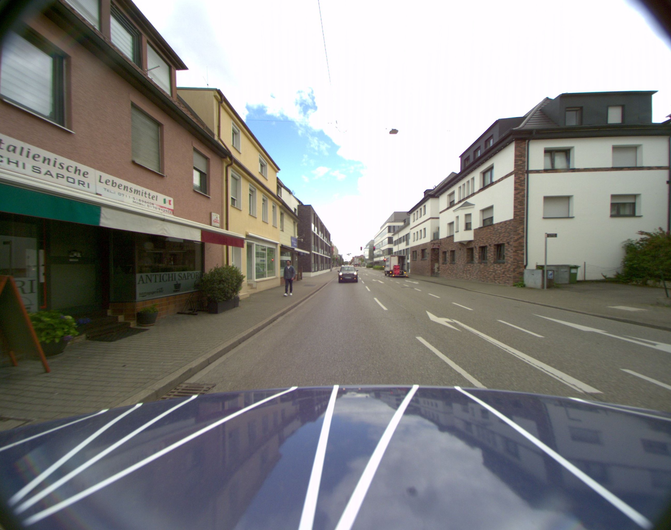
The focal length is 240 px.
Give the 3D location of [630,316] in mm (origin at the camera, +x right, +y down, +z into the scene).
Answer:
(8618, 1421, 6920)

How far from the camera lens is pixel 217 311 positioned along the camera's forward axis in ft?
23.2

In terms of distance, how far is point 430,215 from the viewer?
95.1ft

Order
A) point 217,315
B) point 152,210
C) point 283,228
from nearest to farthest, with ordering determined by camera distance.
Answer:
point 152,210, point 217,315, point 283,228

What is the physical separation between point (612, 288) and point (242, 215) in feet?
59.0

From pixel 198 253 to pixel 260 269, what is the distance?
204 inches

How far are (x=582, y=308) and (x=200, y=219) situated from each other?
44.2 feet

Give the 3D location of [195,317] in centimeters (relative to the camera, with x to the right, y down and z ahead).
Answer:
(-426, 150, 708)

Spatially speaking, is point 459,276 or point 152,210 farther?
point 459,276

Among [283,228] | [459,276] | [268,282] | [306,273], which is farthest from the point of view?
[306,273]

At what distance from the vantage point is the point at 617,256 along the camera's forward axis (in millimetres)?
14152

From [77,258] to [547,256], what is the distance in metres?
18.1

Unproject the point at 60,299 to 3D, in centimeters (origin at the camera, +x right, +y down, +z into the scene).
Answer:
(-552, 63, 470)

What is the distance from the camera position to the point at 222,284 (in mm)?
7046

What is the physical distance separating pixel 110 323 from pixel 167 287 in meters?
1.51

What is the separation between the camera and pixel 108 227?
3.63 metres

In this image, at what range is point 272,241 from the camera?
14.6 m

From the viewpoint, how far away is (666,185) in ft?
45.6

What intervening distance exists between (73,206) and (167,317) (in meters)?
4.19

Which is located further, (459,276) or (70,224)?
(459,276)

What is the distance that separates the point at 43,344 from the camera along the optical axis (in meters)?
3.57

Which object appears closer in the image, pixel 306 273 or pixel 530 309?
pixel 530 309

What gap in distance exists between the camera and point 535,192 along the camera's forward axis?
14272 millimetres
